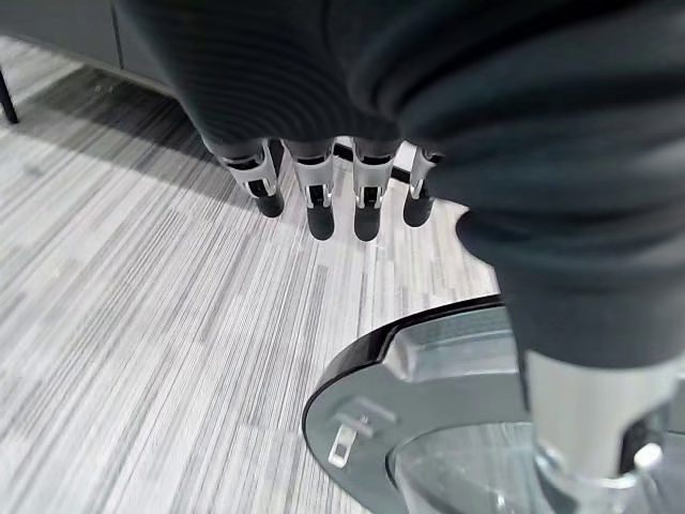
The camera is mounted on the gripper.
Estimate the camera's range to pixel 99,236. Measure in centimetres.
65.6

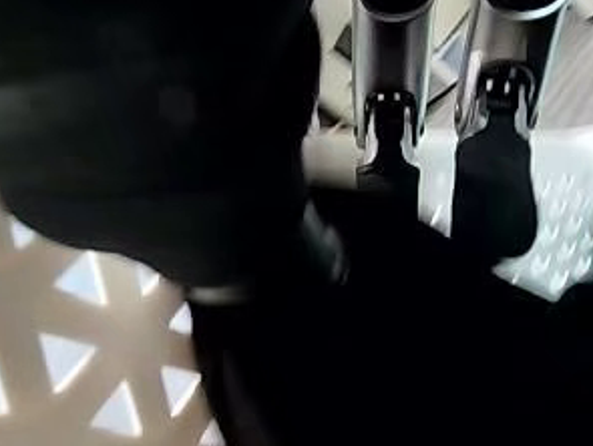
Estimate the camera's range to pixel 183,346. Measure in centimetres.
10.6

